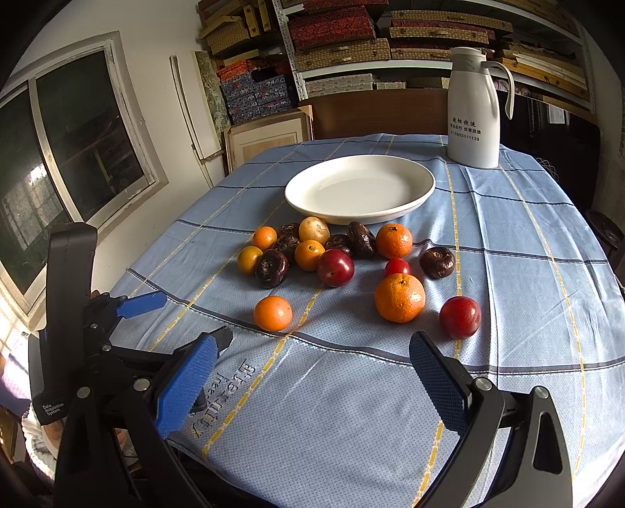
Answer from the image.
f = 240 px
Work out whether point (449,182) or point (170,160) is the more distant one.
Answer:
Point (170,160).
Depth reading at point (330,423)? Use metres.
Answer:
0.156 m.
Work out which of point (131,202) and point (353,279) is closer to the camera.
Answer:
Point (353,279).
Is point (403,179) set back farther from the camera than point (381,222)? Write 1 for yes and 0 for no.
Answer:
1
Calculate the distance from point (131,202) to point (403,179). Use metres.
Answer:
1.397 m.
